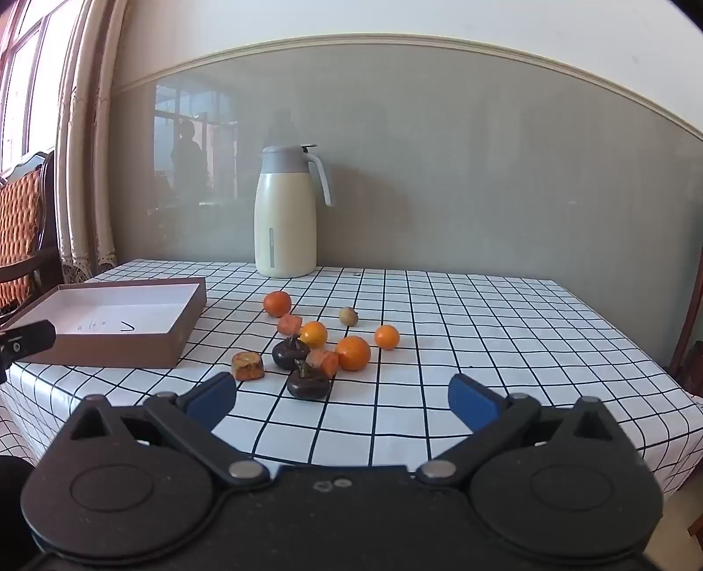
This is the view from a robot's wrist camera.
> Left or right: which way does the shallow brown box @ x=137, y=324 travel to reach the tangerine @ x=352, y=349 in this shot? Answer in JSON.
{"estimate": "right"}
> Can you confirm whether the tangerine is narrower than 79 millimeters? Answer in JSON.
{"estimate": true}
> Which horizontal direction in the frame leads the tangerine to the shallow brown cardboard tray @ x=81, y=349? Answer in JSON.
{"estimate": "left"}
